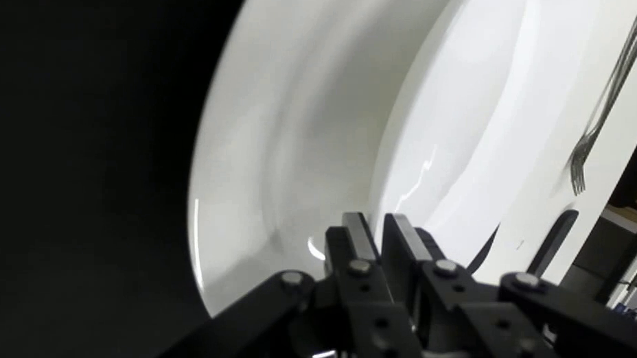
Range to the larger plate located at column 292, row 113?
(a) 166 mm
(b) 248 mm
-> (a) 166 mm
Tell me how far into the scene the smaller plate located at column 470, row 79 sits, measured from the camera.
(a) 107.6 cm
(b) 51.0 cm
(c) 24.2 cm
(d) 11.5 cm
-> (c) 24.2 cm
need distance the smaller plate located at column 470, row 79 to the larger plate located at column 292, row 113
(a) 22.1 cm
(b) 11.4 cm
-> (b) 11.4 cm
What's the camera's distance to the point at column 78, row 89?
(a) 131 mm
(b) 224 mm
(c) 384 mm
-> (a) 131 mm
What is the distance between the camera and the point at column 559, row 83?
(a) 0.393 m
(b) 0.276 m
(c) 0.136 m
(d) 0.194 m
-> (b) 0.276 m
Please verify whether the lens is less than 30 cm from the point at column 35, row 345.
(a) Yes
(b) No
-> (a) Yes
